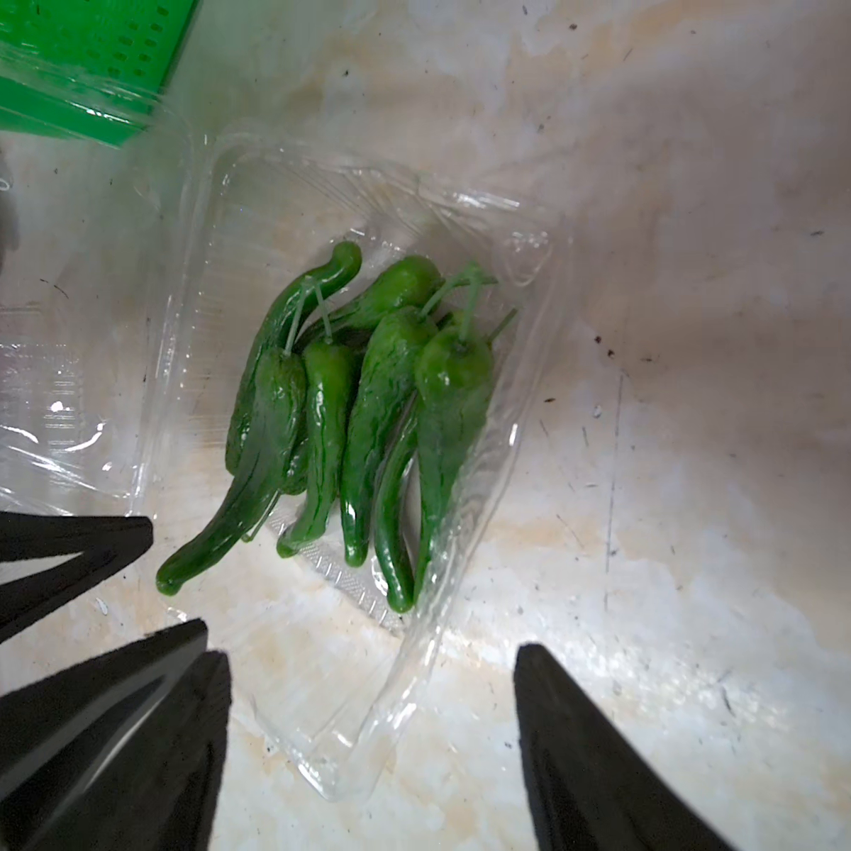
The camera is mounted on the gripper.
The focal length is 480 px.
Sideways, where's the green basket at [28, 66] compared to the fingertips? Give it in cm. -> 14.6cm left.
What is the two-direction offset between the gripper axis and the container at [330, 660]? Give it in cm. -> 1.6cm left, 10.4cm down.
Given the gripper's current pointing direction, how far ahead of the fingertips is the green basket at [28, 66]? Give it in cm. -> 18.2cm.
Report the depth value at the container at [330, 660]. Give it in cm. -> 22.1cm.
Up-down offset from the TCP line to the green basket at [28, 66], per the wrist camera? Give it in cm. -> 12.3cm up.
